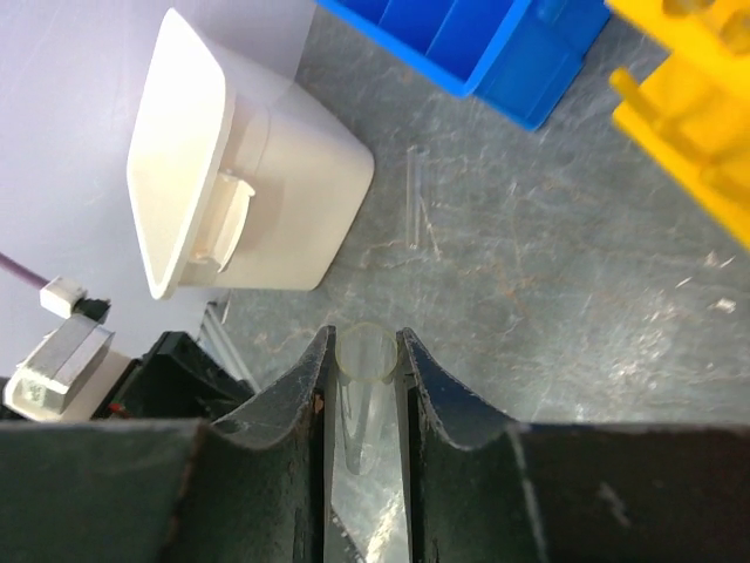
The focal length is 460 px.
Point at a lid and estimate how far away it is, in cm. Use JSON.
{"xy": [185, 112], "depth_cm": 62.6}
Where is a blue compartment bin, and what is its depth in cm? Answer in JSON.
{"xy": [511, 53], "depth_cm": 28.1}
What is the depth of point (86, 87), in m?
0.598
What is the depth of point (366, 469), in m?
0.449
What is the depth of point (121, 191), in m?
0.676
